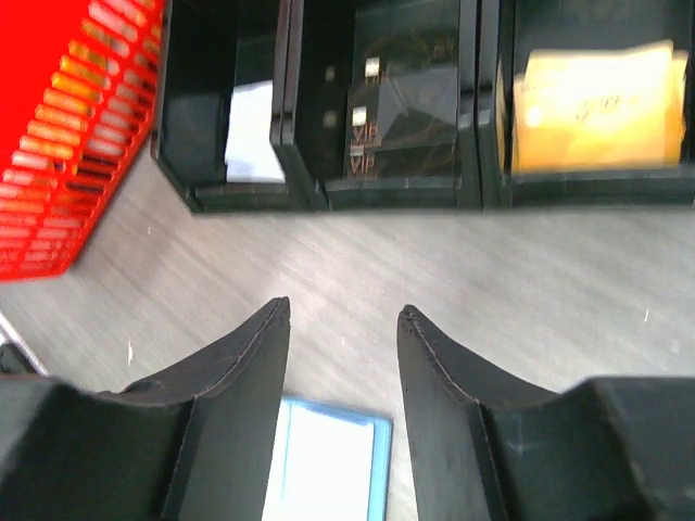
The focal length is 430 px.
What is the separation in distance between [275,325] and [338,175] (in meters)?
0.217

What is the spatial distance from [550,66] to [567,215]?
0.093m

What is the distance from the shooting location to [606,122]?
0.804ft

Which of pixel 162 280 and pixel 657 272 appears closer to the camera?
pixel 657 272

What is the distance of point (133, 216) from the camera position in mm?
436

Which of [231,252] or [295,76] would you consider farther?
[231,252]

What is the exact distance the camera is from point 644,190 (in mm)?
225

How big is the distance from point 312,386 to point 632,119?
0.916 ft

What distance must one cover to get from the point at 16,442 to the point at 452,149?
0.957ft

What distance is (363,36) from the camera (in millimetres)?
329

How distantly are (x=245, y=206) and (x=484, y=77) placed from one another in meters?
0.205

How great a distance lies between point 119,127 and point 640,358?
0.454 m

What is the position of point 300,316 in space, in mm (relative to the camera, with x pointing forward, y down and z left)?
(344, 45, 39)

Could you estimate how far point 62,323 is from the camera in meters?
0.477

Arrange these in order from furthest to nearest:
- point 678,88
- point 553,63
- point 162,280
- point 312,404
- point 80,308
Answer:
point 80,308 > point 162,280 > point 312,404 > point 553,63 > point 678,88

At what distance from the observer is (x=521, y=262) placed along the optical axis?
0.276 meters

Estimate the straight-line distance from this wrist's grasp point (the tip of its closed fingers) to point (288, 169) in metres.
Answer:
0.166

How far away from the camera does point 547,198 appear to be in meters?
0.252

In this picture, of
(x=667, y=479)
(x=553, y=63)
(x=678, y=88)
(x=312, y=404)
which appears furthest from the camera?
(x=312, y=404)

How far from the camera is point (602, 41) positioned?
261 mm

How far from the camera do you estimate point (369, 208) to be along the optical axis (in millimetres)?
299

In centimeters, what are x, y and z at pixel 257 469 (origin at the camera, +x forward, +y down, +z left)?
(10.1, 5.0, 2.2)

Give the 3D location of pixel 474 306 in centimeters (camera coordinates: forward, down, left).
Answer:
(28.7, 3.1, -8.4)

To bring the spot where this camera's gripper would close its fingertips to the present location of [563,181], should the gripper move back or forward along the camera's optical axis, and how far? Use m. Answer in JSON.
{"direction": "forward", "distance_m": 0.088}

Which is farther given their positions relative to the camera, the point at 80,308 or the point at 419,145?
the point at 80,308

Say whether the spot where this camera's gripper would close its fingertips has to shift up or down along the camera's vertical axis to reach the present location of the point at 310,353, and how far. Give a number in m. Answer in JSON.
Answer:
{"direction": "down", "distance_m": 0.056}

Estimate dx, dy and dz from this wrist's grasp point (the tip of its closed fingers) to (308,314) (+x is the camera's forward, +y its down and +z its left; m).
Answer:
(0.191, 0.025, 0.029)
